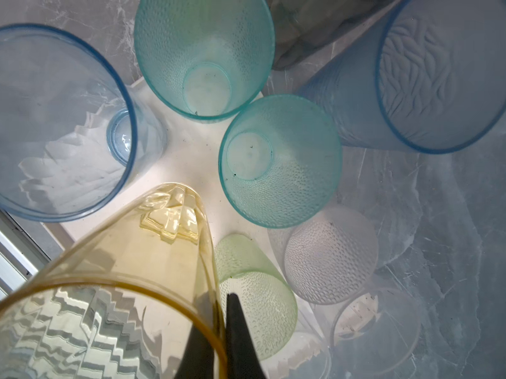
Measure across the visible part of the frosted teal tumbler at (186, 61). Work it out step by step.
True size ≈ 7.7 cm
Edges: (138, 61), (272, 61)
Size in pixels = 272 − 138 = 134 px
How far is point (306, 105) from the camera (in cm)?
13.1
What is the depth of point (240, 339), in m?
0.068
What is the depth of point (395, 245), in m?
0.283
